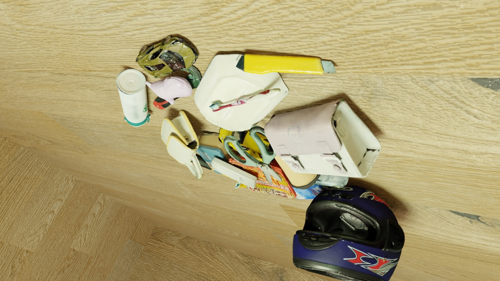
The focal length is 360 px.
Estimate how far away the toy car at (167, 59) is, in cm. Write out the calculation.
Edges: (139, 65), (192, 44)
Physical size across the line of sight ≈ 11.4 cm
Size in the image = √((192 - 139)² + (65 - 44)²) = 57 px
Distance from the camera = focal length · physical size / size in the image = 360 · 11.4 / 57 = 72.0 cm
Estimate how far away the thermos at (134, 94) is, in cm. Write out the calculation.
Edges: (127, 69), (141, 125)
Physical size across the line of sight ≈ 15.1 cm
Size in the image = √((141 - 127)² + (125 - 69)²) = 58 px
Distance from the camera = focal length · physical size / size in the image = 360 · 15.1 / 58 = 93.7 cm
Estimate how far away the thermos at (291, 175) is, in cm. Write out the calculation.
Edges: (274, 158), (318, 178)
Physical size across the line of sight ≈ 11.5 cm
Size in the image = √((318 - 274)² + (178 - 158)²) = 48 px
Distance from the camera = focal length · physical size / size in the image = 360 · 11.5 / 48 = 86.2 cm
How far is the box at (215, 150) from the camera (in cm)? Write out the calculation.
Edges: (213, 132), (213, 170)
Physical size across the line of sight ≈ 11.1 cm
Size in the image = 170 - 132 = 38 px
Distance from the camera = focal length · physical size / size in the image = 360 · 11.1 / 38 = 105.2 cm
